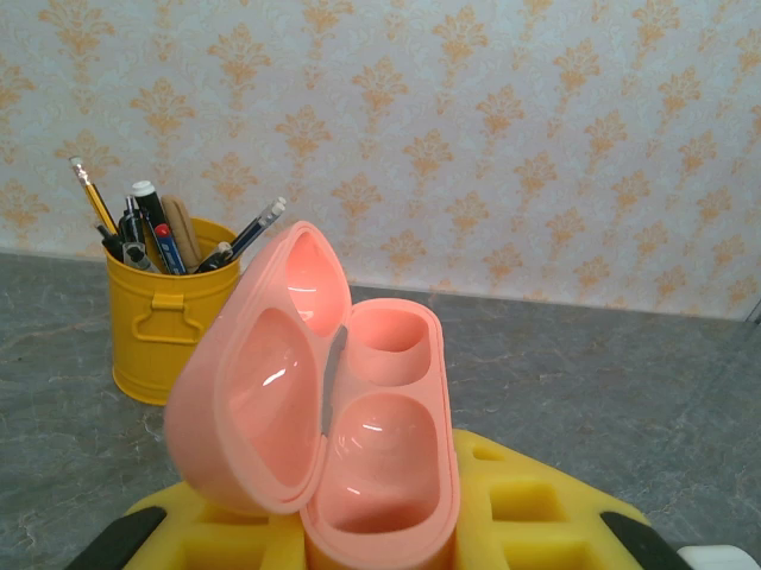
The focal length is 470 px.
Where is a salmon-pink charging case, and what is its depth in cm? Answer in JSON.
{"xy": [287, 422], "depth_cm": 6.7}
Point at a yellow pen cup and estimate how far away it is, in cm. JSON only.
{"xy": [162, 314], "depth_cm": 30.5}
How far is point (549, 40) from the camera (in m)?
0.499
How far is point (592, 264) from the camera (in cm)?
66.2
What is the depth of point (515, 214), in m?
0.600
